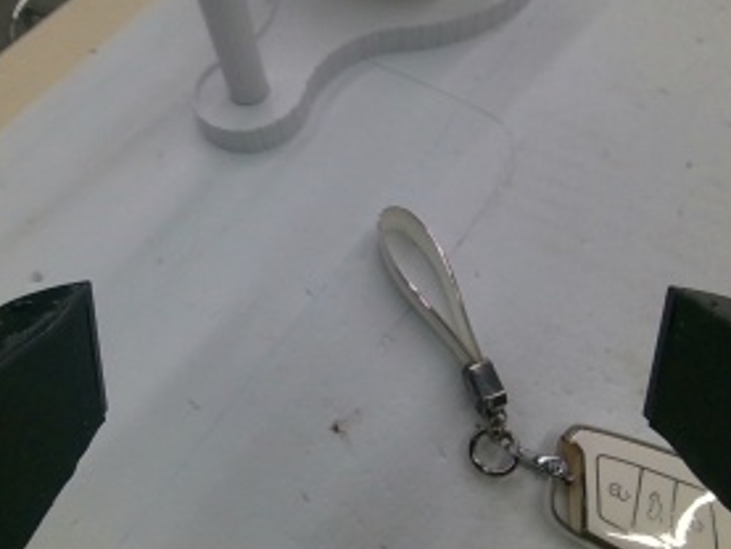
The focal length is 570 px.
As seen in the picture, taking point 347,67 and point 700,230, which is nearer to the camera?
point 700,230

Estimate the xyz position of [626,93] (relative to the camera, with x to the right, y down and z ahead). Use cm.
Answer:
(12.6, -8.8, 28.9)

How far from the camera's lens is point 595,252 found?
24.9 centimetres

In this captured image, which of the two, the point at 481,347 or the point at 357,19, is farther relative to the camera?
the point at 357,19

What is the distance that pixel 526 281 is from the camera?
0.797ft

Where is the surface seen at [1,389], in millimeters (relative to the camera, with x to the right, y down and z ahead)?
(-41, 13, 61)

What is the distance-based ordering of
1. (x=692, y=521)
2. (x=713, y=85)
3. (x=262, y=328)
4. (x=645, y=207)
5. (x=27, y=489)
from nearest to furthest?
(x=27, y=489) → (x=692, y=521) → (x=262, y=328) → (x=645, y=207) → (x=713, y=85)

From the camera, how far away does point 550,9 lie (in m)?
0.32

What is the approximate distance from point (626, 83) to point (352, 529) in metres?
0.24

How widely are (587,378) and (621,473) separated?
35 millimetres

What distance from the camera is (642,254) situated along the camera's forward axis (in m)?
0.25

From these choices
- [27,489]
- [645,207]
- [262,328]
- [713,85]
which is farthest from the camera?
[713,85]

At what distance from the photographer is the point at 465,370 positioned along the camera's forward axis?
0.21 m

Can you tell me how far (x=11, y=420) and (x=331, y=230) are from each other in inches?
7.88

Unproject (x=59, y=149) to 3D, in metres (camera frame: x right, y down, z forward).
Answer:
(-0.161, -0.066, 0.288)

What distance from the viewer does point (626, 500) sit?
7.80 inches

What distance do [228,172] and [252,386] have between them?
0.11 meters

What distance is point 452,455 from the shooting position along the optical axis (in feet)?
0.69

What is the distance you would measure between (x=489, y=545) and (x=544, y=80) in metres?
0.22

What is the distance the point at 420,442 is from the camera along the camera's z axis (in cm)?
21.3

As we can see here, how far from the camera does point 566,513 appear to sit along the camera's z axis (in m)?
0.20

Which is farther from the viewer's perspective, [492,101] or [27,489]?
[492,101]

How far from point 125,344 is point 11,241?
0.284ft
